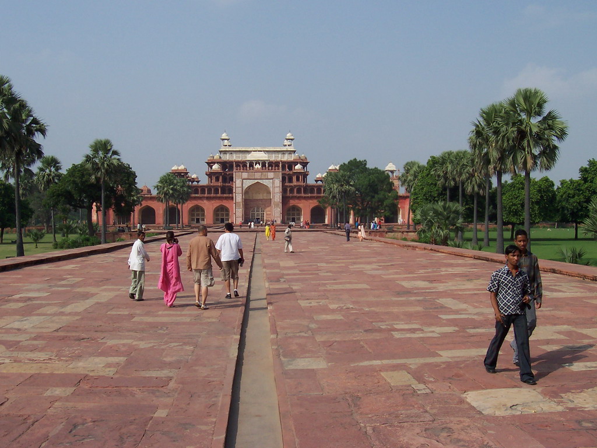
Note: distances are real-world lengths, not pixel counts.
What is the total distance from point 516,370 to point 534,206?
4318 centimetres

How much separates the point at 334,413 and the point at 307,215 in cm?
7149

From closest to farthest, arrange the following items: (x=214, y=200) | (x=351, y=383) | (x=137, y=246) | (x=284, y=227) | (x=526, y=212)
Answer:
(x=351, y=383) → (x=137, y=246) → (x=526, y=212) → (x=284, y=227) → (x=214, y=200)

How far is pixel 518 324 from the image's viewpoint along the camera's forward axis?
15.9ft

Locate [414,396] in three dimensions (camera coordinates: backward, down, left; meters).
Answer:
(-4.43, 1.38, -0.93)

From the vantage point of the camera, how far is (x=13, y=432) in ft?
12.1

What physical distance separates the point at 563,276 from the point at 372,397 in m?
9.30

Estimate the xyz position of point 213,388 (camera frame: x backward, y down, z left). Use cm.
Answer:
(-472, 141, 73)

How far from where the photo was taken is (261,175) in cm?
7456

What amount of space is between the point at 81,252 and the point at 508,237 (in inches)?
1535

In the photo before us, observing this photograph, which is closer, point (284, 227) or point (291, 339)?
point (291, 339)

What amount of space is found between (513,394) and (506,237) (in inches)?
1944

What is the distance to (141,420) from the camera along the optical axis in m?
3.95

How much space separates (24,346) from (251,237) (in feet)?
114

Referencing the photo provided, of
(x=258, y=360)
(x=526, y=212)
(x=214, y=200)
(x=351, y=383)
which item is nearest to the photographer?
(x=351, y=383)

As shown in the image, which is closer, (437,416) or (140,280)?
(437,416)

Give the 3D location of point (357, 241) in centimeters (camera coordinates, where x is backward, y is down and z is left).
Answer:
(-3108, 97, -333)

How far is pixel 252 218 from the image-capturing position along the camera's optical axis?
76.1 m

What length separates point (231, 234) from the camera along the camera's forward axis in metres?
9.65

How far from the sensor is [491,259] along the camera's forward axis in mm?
15820

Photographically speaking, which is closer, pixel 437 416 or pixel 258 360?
pixel 437 416

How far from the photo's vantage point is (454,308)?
27.2ft

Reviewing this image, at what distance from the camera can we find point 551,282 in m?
11.1
